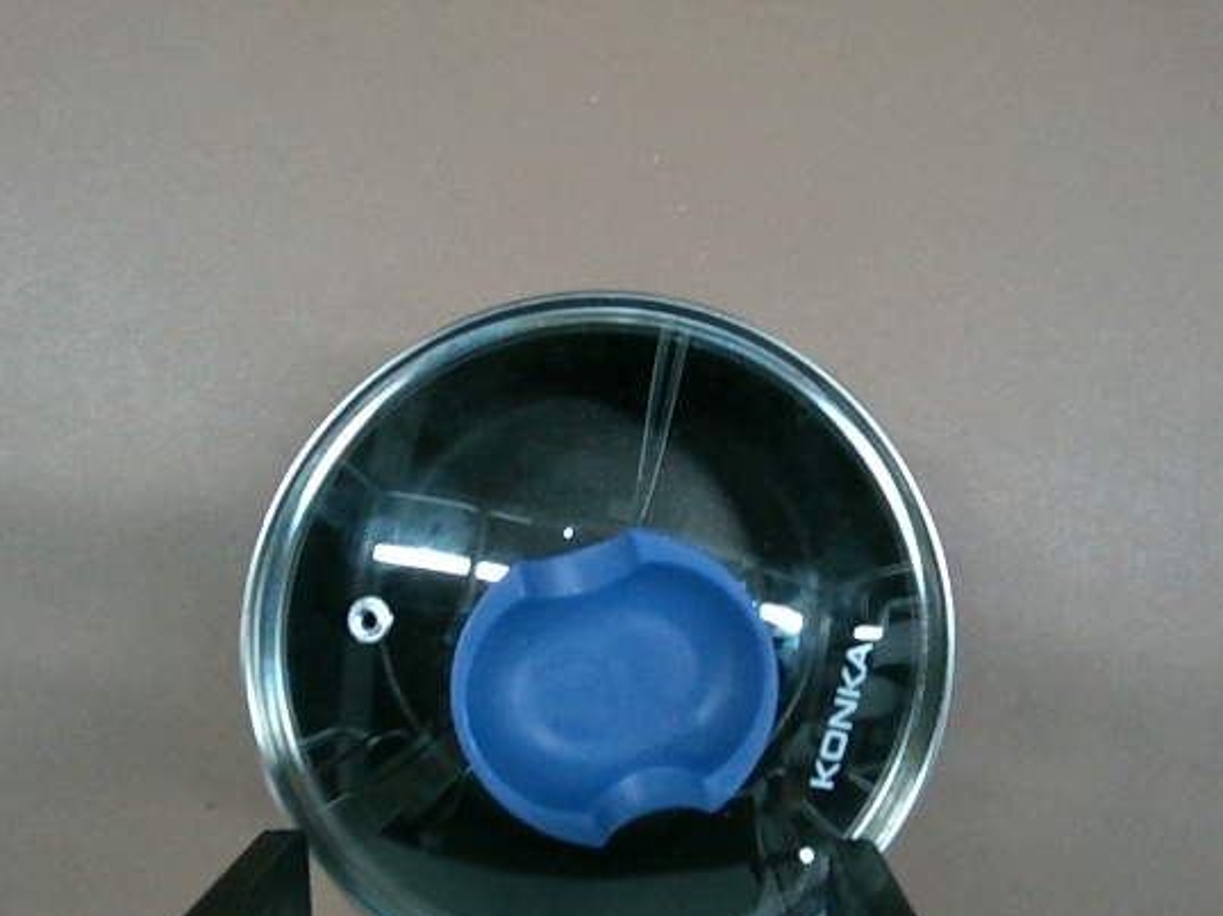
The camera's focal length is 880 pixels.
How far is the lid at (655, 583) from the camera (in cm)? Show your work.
Real span ≈ 17.0 cm
Endpoints: (348, 891), (846, 393)
Apparent span = √((846 − 348)² + (891 − 393)²) = 704 px
Distance = focal length × real span / apparent span = 880 × 17.0 / 704 = 21.2 cm
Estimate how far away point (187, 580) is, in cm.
29.2
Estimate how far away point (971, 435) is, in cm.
30.4
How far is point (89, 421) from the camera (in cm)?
28.9
